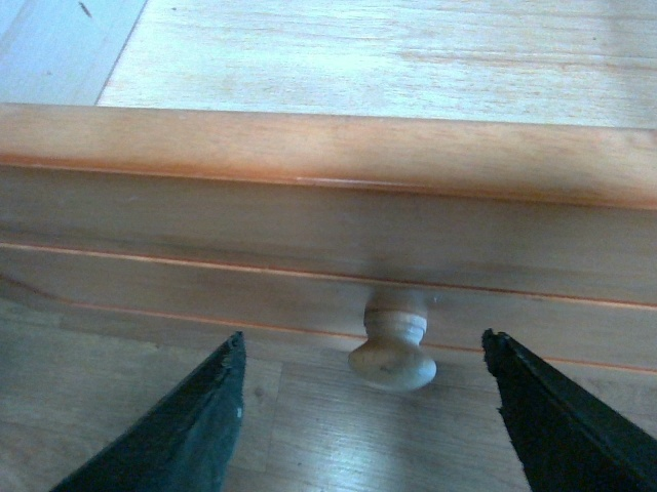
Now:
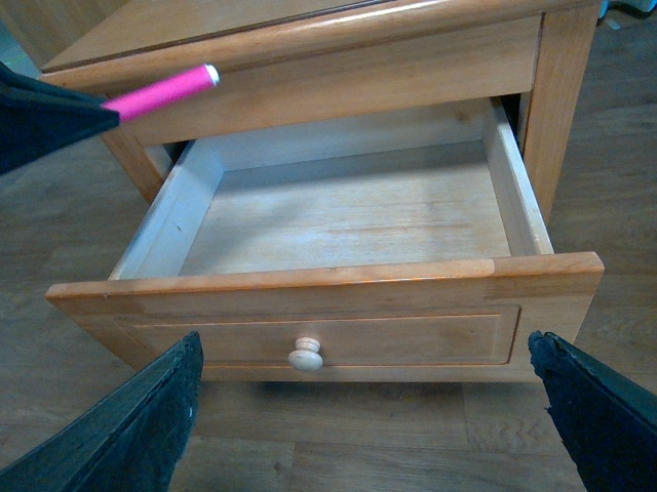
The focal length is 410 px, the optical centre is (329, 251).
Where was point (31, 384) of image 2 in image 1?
out of view
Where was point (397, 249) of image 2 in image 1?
[550, 106]
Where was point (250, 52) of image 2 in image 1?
out of view
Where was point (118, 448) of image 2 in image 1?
on the gripper
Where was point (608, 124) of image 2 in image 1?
out of view
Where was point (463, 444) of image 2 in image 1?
hidden
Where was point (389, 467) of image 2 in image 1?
[404, 406]
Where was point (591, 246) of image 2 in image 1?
out of view
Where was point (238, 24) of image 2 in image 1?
out of view
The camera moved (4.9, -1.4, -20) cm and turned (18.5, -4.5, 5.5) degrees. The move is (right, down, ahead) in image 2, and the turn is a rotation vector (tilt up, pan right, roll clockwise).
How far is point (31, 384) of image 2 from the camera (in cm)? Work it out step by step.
Match in image 1: out of view, so can't triangulate
Depth by eye: about 77.9 cm
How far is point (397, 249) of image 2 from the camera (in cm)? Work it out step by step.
Match in image 1: (550, 106)
Lens distortion: small
Without the rotation = (550, 106) rotated by (-18.5, 4.5, -5.5) degrees = (568, 220)
Disparity in x = 568 - 397 = 171 px
Pixels from centre = 568 - 329 = 239 px
Depth = (focal length * move right - pixels from centre * move ahead) / disparity = (410 * 4.9 - 239 * (-20)) / 171 = (2009 - (-4780)) / 171 = 6789 / 171 = 39.7 cm
